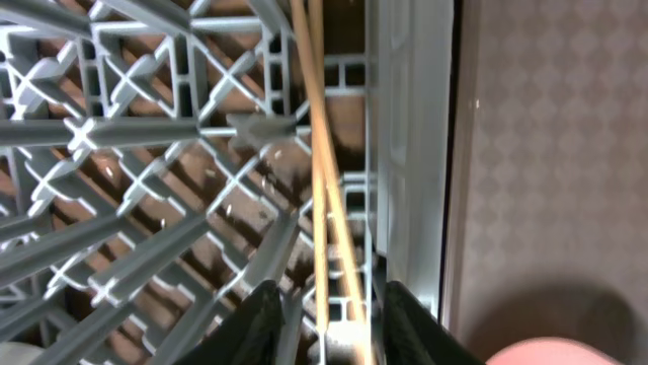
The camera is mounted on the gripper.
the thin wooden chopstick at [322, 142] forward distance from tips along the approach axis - 9 cm
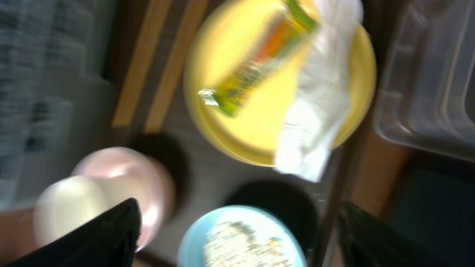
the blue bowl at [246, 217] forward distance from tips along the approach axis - 12 cm
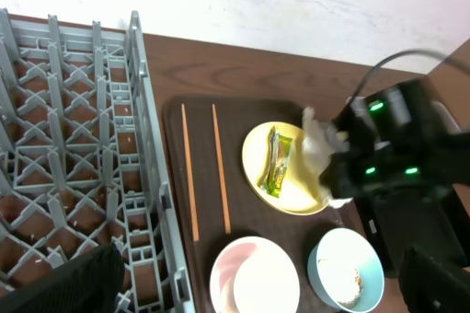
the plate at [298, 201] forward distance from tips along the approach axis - 36 cm
